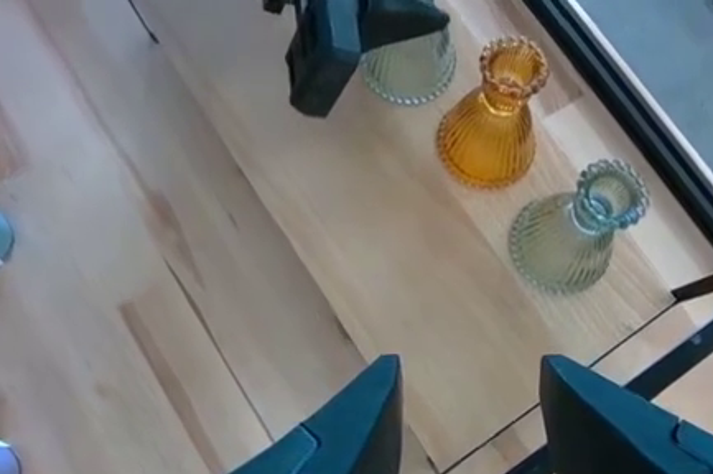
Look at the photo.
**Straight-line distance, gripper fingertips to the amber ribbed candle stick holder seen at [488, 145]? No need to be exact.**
Roughly 11 inches.

